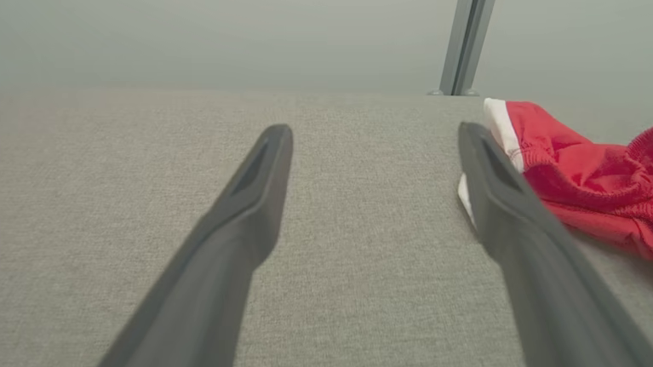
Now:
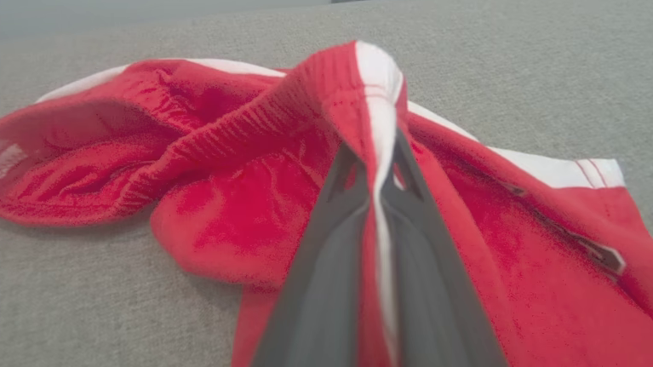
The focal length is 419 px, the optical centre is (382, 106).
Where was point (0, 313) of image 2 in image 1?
[300, 197]
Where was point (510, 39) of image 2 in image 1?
hidden
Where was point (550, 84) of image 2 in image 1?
hidden
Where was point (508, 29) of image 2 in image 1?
[563, 121]
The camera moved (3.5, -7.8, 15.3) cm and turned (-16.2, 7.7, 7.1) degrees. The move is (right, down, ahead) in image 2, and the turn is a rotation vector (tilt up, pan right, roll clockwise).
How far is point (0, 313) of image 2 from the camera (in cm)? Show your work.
Same point in image 1: (300, 197)
Lens distortion: too large to triangulate
Depth ≈ 13.2 cm
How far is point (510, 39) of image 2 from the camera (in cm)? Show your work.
Same point in image 1: hidden, so can't triangulate
Depth ≈ 29.9 cm
